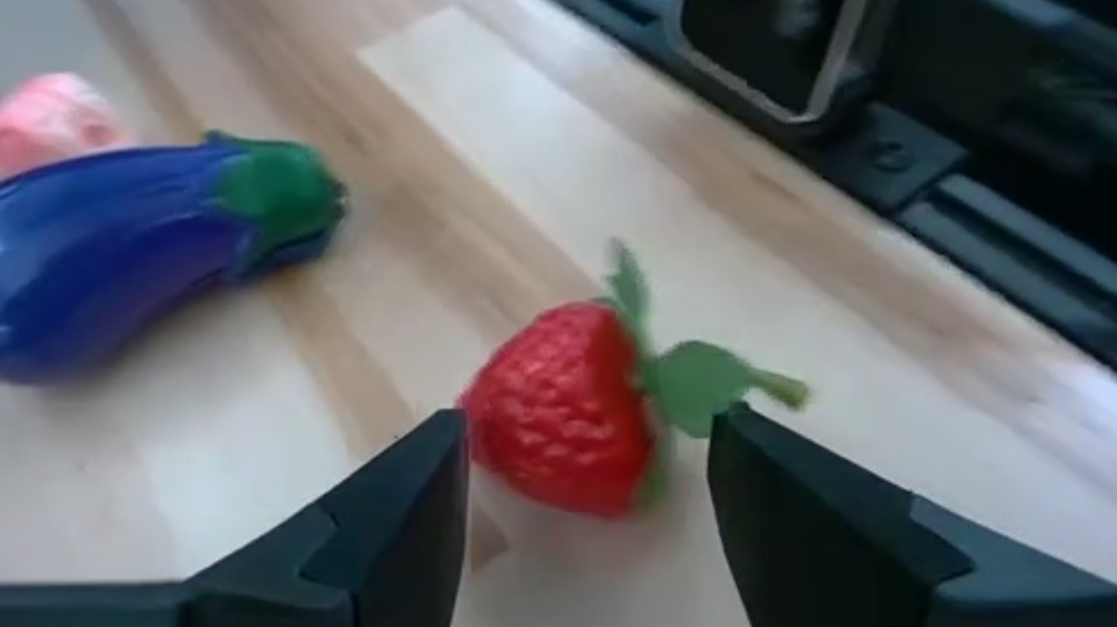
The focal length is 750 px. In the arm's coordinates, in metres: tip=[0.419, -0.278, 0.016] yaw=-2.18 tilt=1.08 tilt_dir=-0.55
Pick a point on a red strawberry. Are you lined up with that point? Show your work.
Red strawberry: at (557, 405)
Going straight down, the gripper lands at: (584, 437)
Gap right in the picture ≈ -0.003 m
Gap up in the picture ≈ 0.003 m
Picture right, in the arm's axes = (cos(yaw), sin(yaw)) = (cos(-2.18), sin(-2.18)) = (-0.572, -0.820)
Picture up, in the arm's axes = (-sin(yaw), cos(yaw)) = (0.820, -0.572)
Move = gap right * picture right + gap up * picture up = -0.003 * (-0.572, -0.820) + 0.003 * (0.820, -0.572) = (0.004, 0.001) m
Goal = tip + move = (0.419, -0.278) + (0.004, 0.001) = (0.423, -0.277) m
Distance to move = sqrt(0.004^2 + 0.001^2) = 0.004 m
Lined up (within 0.02 m)? 0.004 < 0.02, so yes
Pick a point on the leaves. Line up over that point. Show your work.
Leaves: at (697, 375)
Going straight down, the gripper lands at: (584, 437)
Gap right in the picture ≈ 0.018 m
Gap up in the picture ≈ 0.010 m
Picture right, in the arm's axes = (cos(yaw), sin(yaw)) = (cos(-2.18), sin(-2.18)) = (-0.572, -0.820)
Picture up, in the arm's axes = (-sin(yaw), cos(yaw)) = (0.820, -0.572)
Move = gap right * picture right + gap up * picture up = 0.018 * (-0.572, -0.820) + 0.010 * (0.820, -0.572) = (-0.002, -0.020) m
Goal = tip + move = (0.419, -0.278) + (-0.002, -0.020) = (0.417, -0.298) m
Distance to move = sqrt((-0.002)^2 + (-0.020)^2) = 0.02010 m
Lined up to begin with (within 0.02 m)? 0.02010 >= 0.02, so no
